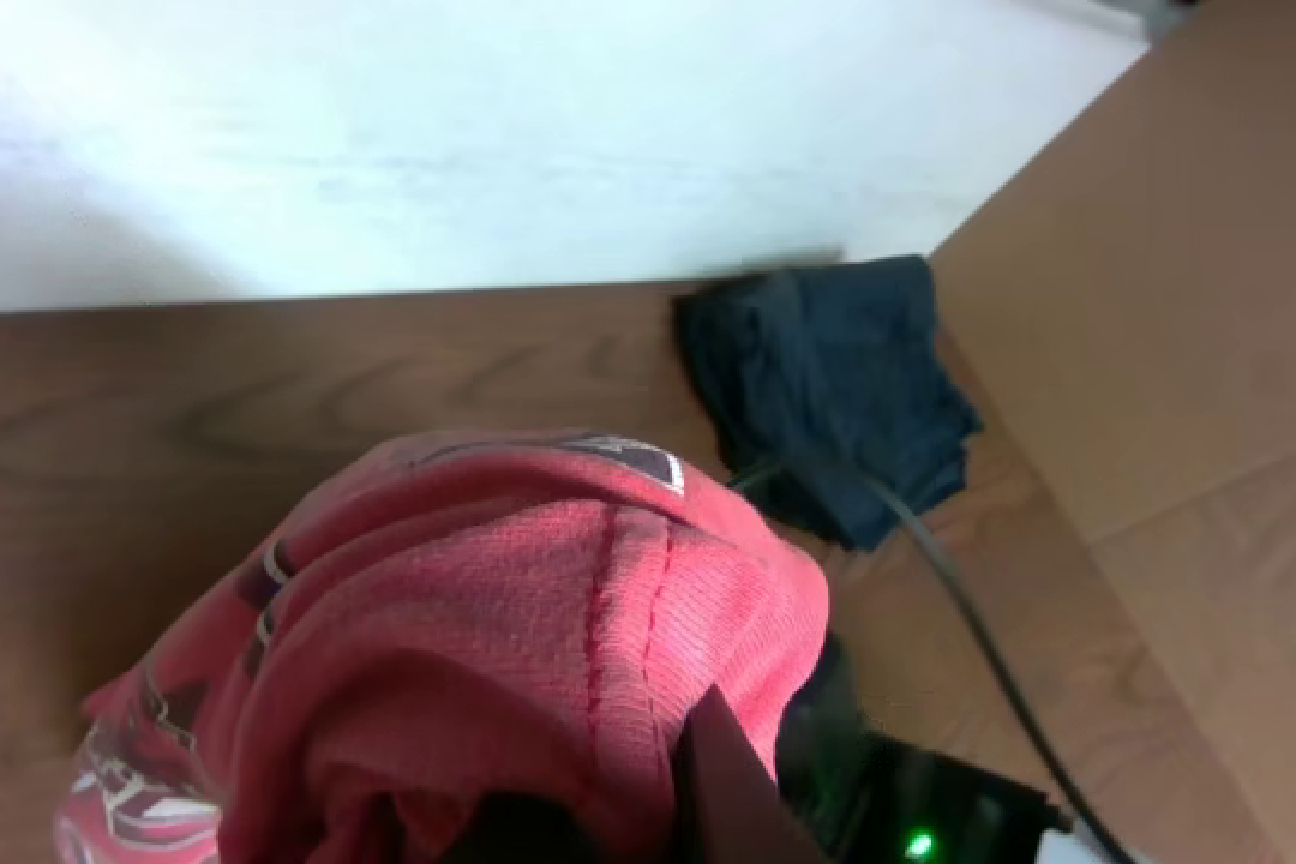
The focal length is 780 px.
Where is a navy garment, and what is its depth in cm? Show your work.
Location: (826, 387)
Endpoints: (790, 269), (880, 538)
Apparent size = sqrt((880 - 790)^2 + (538 - 269)^2) = 284 px
Actual size: about 26.7 cm
Depth = focal length * actual size / apparent size = 780 * 26.7 / 284 = 73.3 cm
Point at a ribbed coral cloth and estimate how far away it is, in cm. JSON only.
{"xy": [346, 754], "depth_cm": 7.4}
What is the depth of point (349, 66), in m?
0.449
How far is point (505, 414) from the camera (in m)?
0.638
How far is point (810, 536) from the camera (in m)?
0.721
